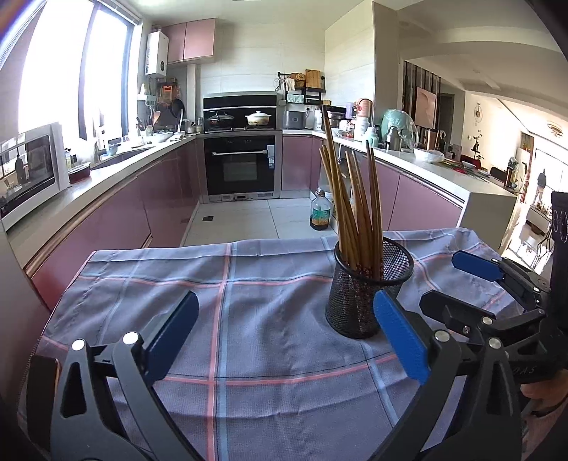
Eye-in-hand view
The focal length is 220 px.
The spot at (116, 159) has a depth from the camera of 3.6 feet.
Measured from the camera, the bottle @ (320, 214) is 6.1 feet away.
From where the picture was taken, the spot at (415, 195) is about 2.8 feet away.
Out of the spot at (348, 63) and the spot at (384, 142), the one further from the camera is the spot at (348, 63).
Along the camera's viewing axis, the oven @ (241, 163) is 7.3 feet out.
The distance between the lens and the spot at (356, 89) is 5.6 feet.
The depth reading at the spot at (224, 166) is 7.2 feet.
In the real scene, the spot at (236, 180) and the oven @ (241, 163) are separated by 0.7 feet, point to point.
